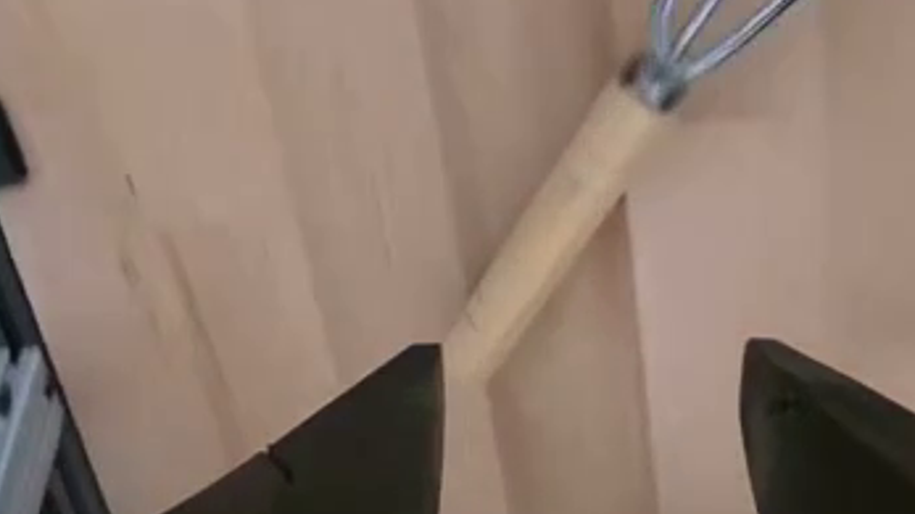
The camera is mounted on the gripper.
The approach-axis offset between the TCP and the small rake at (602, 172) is 91 millimetres.
